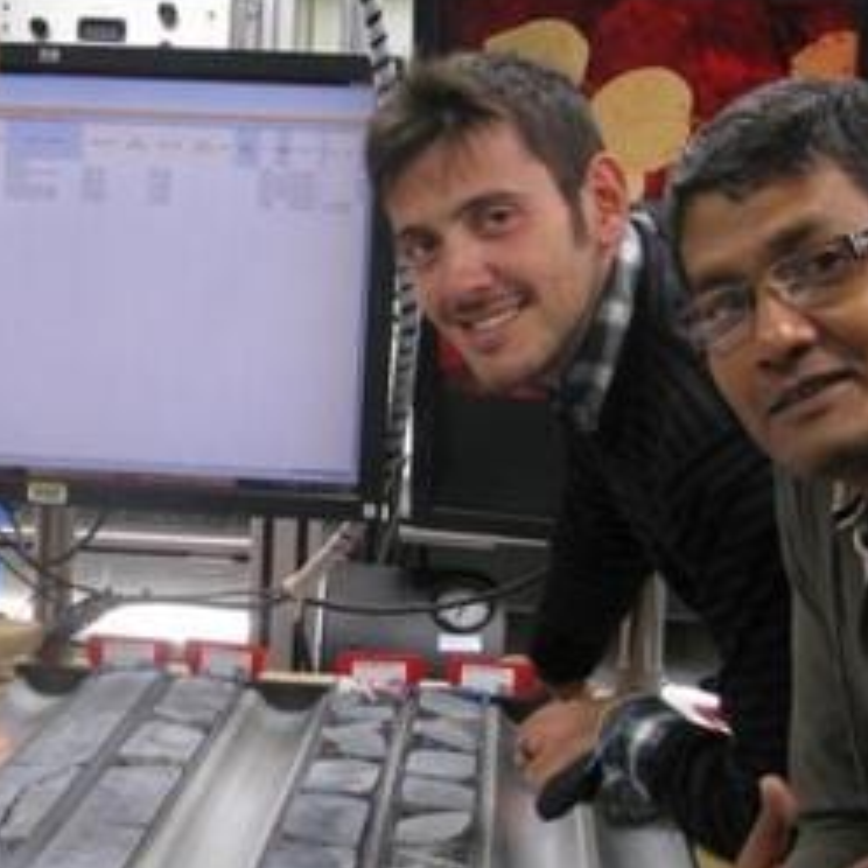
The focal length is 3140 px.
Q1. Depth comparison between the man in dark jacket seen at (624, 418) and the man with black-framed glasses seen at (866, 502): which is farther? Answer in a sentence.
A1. The man in dark jacket, it's more distant.

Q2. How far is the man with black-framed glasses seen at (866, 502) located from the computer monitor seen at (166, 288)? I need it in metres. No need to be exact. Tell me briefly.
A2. About 0.7 m apart.

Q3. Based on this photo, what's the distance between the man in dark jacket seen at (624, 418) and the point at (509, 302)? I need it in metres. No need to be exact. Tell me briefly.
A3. Just about 0.1 m.

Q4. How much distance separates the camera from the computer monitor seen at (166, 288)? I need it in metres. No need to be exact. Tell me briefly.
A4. Roughly 2.4 m.

